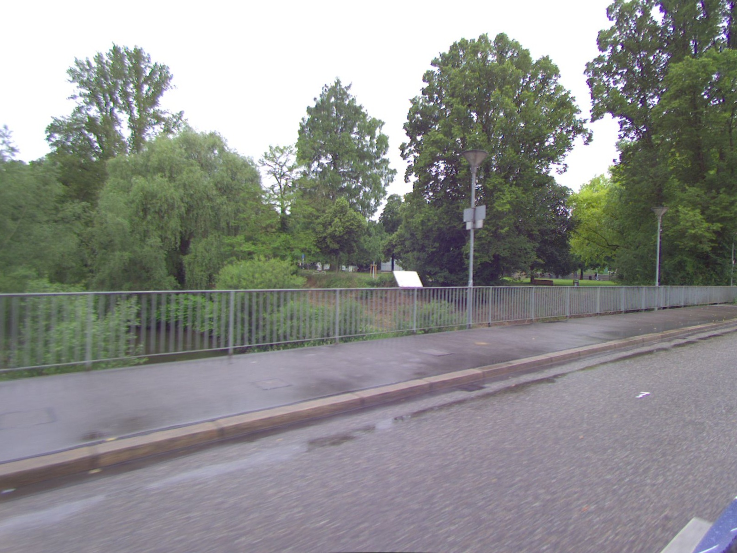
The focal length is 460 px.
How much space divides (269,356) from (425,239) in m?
15.1

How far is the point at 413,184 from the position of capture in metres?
38.6

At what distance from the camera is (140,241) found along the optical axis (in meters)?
47.1

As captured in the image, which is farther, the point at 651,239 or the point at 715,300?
the point at 651,239

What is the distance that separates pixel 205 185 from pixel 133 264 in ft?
36.2

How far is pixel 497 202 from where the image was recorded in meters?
31.2

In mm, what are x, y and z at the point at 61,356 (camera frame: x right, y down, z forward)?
(-8563, 2147, 13069)

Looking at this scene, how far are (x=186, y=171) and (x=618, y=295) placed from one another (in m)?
46.1

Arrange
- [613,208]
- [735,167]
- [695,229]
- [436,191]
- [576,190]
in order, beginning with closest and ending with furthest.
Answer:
1. [695,229]
2. [735,167]
3. [436,191]
4. [613,208]
5. [576,190]

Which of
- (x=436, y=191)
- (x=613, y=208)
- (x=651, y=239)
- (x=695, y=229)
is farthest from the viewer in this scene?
(x=613, y=208)

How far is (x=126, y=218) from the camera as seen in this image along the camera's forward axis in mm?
46131

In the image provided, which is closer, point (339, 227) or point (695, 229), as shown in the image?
point (695, 229)

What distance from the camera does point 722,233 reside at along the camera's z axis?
2753cm

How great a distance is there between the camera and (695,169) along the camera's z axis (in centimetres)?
2943

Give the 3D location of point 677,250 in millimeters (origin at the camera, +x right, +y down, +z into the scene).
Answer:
(20575, -1659, 29754)

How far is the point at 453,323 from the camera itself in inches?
422

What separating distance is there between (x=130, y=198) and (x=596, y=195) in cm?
4798

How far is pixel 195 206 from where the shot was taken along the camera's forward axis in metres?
50.2

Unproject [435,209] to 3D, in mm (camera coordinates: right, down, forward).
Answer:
(6078, -5849, 41300)

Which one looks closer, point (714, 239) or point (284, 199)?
point (714, 239)

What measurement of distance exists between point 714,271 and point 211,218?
152 ft

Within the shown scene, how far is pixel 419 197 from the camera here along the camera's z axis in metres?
36.7

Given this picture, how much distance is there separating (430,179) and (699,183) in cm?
1881
